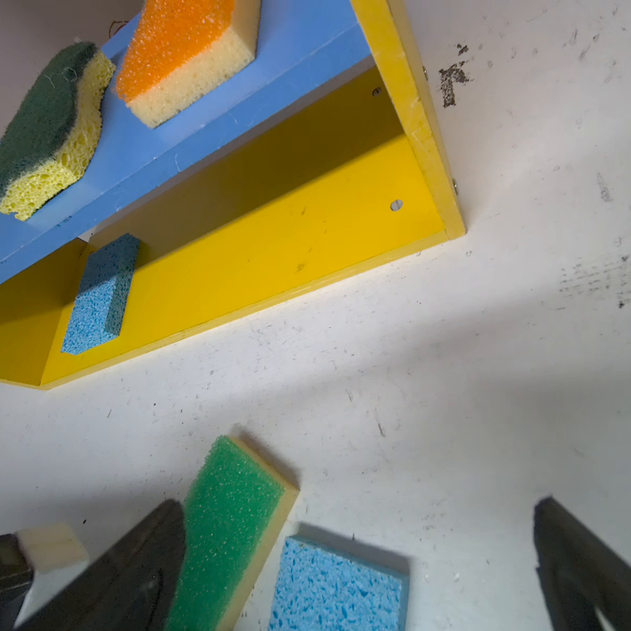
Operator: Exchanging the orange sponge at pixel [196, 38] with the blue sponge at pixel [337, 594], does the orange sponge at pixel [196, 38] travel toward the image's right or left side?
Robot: right
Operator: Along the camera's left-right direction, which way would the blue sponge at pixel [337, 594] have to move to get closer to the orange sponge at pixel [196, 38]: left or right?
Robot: left
